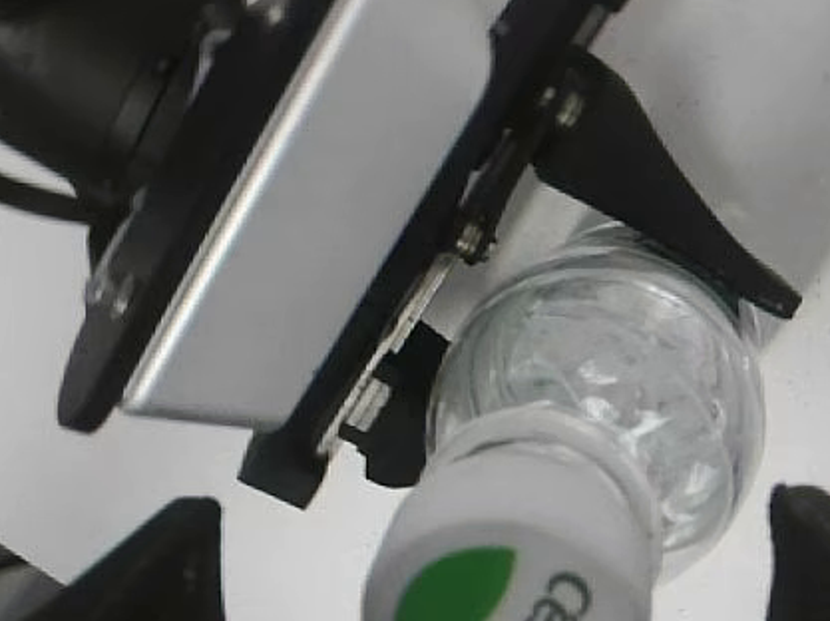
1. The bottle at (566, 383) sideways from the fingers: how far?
11 mm to the right.
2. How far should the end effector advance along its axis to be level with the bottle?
35 mm.
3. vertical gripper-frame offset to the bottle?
9 mm up.
